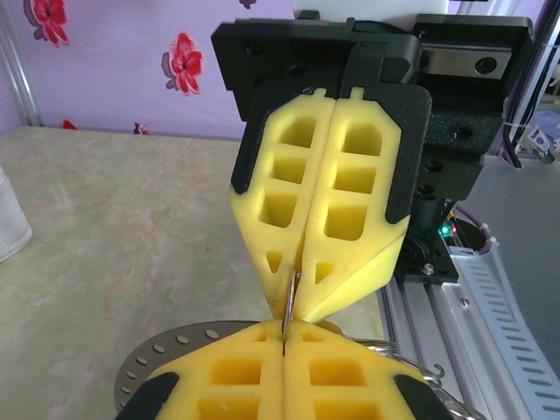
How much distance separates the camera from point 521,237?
0.464 m

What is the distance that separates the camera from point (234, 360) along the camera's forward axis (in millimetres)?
71

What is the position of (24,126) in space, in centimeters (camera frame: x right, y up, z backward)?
(-55.3, 18.0, -73.4)

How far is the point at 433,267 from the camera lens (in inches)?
15.14

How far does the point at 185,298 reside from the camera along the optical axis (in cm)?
35.0

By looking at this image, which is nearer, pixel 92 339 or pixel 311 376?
pixel 311 376

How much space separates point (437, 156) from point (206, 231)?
1.163ft

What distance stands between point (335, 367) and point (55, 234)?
461mm

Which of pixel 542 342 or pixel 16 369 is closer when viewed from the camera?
pixel 16 369

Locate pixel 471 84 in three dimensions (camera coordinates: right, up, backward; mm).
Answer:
(66, 43, -118)

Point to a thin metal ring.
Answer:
(290, 299)

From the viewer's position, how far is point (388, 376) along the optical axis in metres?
0.063

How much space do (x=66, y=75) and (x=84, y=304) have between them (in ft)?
1.969

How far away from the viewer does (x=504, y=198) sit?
0.552 meters

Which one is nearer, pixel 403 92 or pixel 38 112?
pixel 403 92

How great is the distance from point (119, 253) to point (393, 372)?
40.0cm

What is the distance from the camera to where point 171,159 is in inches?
24.53

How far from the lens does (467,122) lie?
0.395 ft
